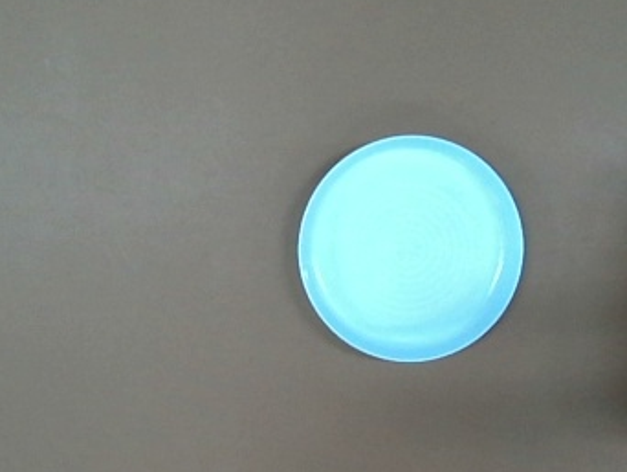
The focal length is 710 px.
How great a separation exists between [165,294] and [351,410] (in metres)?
0.187

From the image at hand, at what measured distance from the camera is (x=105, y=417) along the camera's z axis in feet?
1.993

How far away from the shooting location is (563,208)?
0.602m

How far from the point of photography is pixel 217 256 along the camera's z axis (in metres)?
0.605

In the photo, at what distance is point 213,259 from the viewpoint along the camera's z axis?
60.5cm

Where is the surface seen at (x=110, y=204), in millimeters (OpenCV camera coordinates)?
(-168, -25, 605)

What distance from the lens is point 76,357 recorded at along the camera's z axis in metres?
0.607

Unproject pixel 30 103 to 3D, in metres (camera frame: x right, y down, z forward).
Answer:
(-0.232, -0.107, 0.605)

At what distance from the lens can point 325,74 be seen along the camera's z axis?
602mm

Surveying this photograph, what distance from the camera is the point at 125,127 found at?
0.604 m

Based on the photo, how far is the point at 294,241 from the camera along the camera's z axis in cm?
60.5

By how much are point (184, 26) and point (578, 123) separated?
33.6 cm

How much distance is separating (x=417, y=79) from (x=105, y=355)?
1.149 feet

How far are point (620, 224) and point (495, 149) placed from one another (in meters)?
0.126
